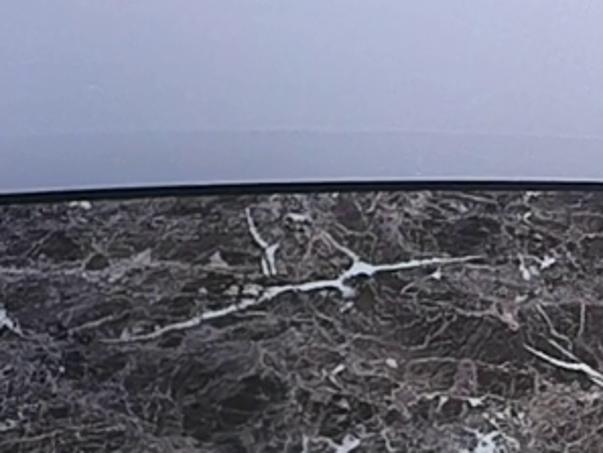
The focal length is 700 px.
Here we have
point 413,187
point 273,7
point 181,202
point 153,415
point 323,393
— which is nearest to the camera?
point 153,415

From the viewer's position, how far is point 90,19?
0.458 m

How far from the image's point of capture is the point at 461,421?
0.421 metres

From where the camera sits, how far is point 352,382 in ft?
1.415

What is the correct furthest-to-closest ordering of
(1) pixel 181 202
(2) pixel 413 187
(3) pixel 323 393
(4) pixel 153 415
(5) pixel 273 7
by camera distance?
(2) pixel 413 187, (1) pixel 181 202, (5) pixel 273 7, (3) pixel 323 393, (4) pixel 153 415

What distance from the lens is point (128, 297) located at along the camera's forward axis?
17.91 inches

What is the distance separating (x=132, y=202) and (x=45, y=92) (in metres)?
0.108

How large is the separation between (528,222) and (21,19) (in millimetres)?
434

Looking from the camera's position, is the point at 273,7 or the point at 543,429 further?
the point at 273,7

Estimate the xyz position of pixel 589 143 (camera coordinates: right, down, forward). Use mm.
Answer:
(280, -83, 637)

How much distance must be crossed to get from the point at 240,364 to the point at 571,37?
385 mm

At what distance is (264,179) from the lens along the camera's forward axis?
0.588m

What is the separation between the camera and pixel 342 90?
21.41 inches

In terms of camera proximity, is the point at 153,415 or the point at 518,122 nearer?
the point at 153,415

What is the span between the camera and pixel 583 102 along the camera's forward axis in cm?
60.1

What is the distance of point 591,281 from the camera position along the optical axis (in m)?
0.536

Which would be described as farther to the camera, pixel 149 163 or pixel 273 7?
pixel 149 163

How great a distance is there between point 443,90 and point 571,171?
186mm

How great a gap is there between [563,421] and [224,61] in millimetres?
347

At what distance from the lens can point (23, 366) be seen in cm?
40.1

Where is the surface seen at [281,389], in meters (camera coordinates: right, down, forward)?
(-0.012, 0.099, 0.420)

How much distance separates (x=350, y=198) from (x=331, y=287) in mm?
102

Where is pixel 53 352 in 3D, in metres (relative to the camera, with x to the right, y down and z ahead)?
(-0.155, 0.078, 0.412)
